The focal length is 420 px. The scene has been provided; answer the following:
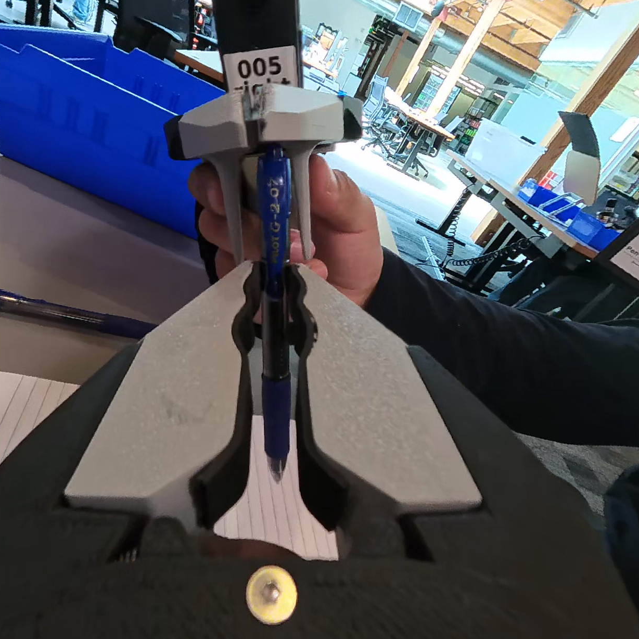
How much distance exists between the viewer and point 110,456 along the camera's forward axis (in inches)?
2.67

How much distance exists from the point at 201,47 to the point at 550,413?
8.890 ft

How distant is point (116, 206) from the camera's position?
1.208 ft

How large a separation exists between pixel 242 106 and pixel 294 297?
2.13 inches

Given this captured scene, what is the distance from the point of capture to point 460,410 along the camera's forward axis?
83mm

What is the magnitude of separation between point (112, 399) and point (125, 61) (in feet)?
1.767

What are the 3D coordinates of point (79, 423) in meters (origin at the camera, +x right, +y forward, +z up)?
(-0.044, 0.072, -0.019)

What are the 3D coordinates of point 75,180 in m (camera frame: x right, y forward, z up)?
(-0.223, 0.354, 0.128)

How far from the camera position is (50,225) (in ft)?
0.984

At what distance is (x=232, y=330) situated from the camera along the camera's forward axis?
0.323 feet

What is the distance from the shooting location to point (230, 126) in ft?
0.335

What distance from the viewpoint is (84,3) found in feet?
13.333

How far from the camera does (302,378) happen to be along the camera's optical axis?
0.088 m

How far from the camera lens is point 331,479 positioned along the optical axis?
71 mm

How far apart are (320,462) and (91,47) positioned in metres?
0.545

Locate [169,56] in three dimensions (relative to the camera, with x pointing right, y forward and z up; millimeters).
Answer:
(-793, 2059, 1378)
